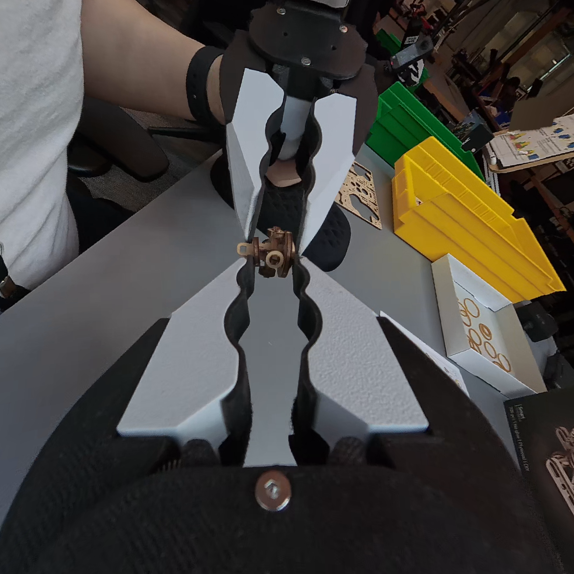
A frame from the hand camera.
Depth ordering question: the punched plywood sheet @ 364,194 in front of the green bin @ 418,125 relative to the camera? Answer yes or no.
yes
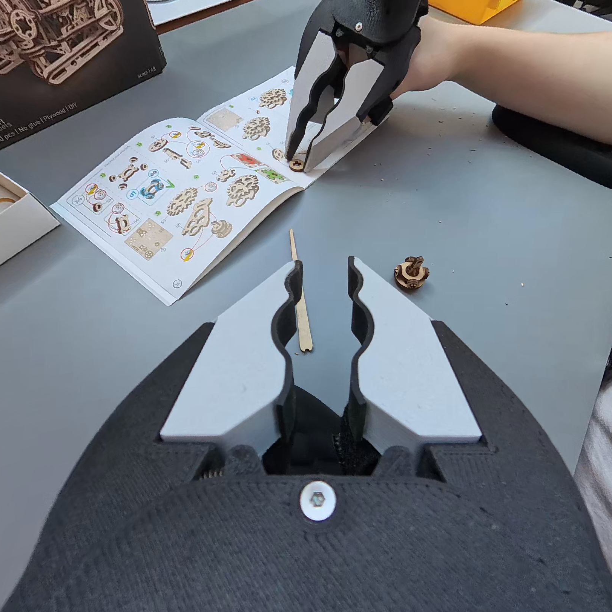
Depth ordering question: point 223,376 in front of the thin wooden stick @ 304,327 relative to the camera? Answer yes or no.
yes
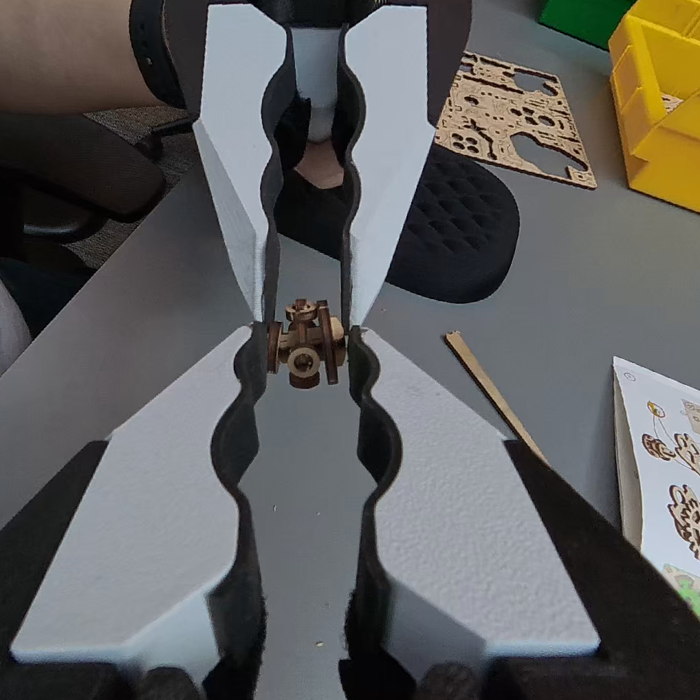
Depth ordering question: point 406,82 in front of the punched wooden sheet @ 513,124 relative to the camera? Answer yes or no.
yes
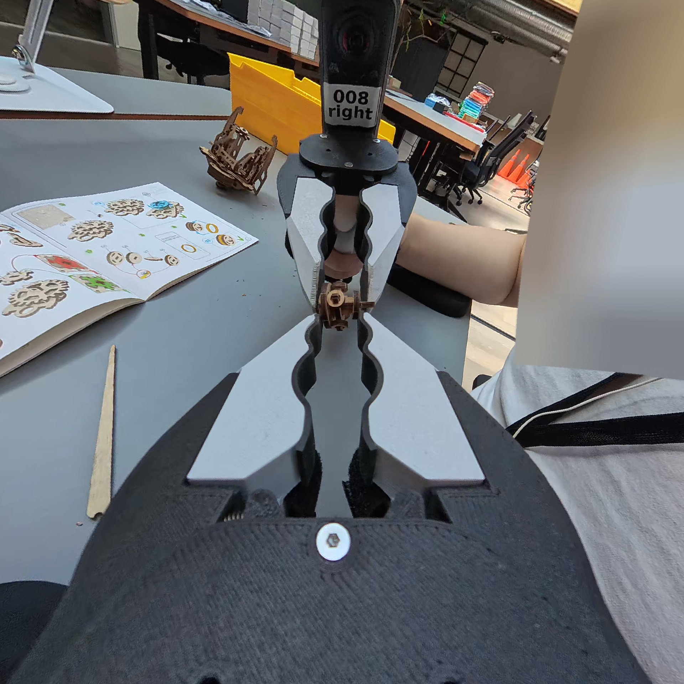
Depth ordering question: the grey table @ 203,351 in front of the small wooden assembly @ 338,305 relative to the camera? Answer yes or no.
no
